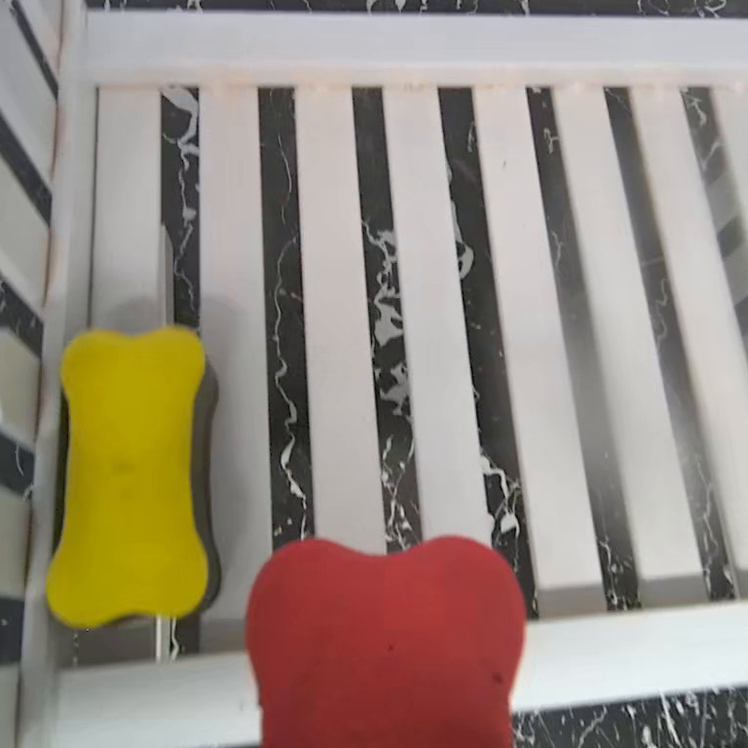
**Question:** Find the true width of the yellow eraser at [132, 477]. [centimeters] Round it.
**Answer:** approx. 4 centimetres

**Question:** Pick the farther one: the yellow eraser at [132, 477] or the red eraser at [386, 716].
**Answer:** the yellow eraser

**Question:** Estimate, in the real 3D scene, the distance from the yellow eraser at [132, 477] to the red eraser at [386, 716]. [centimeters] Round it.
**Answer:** approx. 10 centimetres

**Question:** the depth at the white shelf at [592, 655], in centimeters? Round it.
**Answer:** approx. 17 centimetres

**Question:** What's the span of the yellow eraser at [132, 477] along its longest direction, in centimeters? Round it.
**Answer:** approx. 7 centimetres

